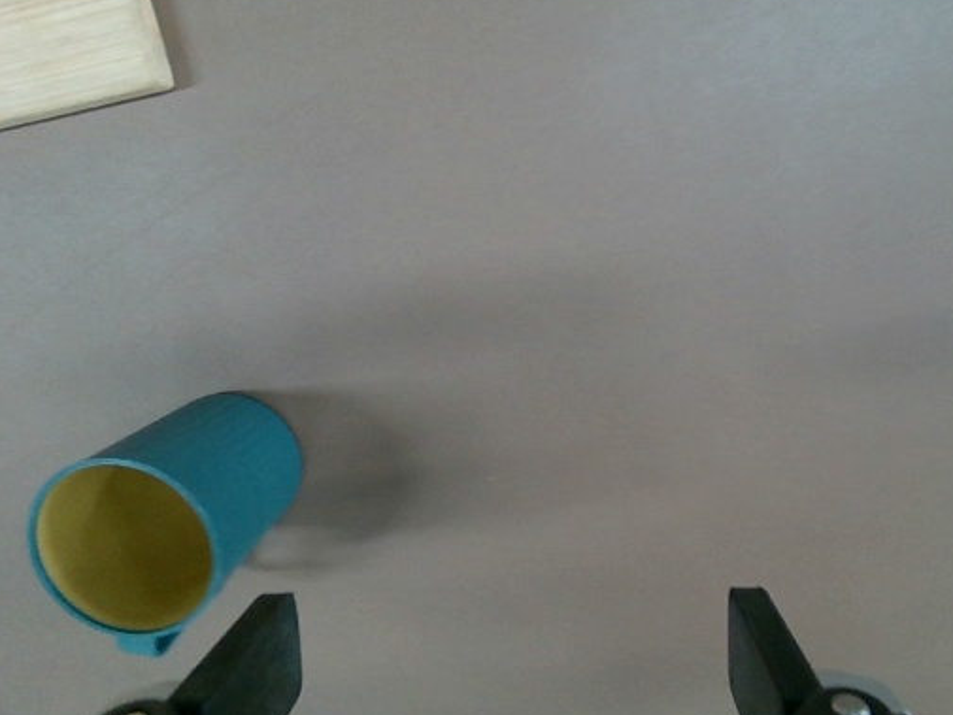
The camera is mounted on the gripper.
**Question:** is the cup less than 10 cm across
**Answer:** yes

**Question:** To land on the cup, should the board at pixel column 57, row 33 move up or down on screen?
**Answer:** down

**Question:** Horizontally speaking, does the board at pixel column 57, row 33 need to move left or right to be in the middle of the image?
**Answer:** right

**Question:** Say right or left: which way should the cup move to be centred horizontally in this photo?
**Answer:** right

